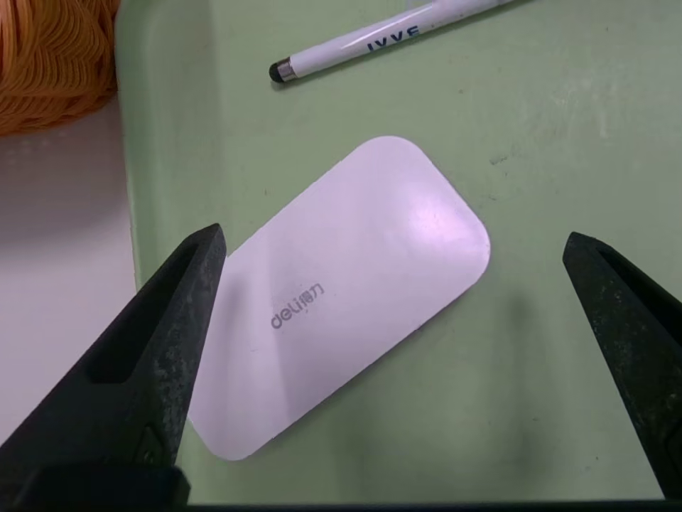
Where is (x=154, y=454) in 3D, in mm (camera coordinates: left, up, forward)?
(32, -34, 79)

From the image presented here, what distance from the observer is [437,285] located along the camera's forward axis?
0.481 feet

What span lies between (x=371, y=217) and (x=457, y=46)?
0.077m

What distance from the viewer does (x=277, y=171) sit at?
0.193 metres

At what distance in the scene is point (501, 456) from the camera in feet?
0.540

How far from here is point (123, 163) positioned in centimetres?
22.0

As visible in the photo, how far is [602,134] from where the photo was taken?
0.156m

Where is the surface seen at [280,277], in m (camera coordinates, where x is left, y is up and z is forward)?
(0.021, -0.007, 0.159)

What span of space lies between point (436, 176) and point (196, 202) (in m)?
0.109

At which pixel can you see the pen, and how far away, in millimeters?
(378, 38), 174 millimeters

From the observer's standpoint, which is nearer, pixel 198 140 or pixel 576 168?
pixel 576 168

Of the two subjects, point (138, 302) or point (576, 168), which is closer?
point (138, 302)

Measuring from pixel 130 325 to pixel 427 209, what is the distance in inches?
3.77

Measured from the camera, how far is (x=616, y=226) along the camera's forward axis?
0.154 meters

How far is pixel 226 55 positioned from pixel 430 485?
195 mm

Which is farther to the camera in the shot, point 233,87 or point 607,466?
point 233,87

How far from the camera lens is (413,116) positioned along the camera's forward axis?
0.576 feet

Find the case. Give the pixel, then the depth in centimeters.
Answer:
[349, 284], 15.2 centimeters

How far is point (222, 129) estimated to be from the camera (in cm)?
20.1
